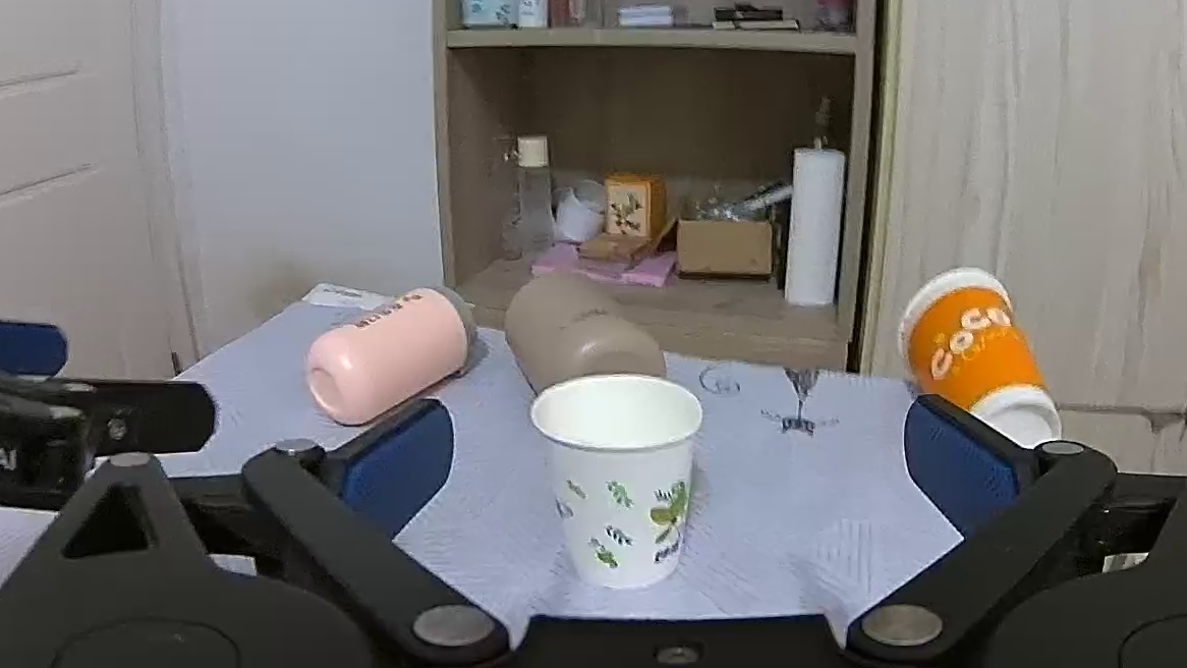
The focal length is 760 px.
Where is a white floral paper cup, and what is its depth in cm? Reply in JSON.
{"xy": [625, 451], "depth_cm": 28.4}
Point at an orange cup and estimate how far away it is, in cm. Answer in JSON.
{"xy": [965, 349], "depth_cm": 42.3}
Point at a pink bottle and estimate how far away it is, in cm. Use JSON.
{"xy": [371, 364], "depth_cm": 41.7}
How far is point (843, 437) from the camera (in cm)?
44.1
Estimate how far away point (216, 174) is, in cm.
134.4
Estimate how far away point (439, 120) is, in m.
0.847
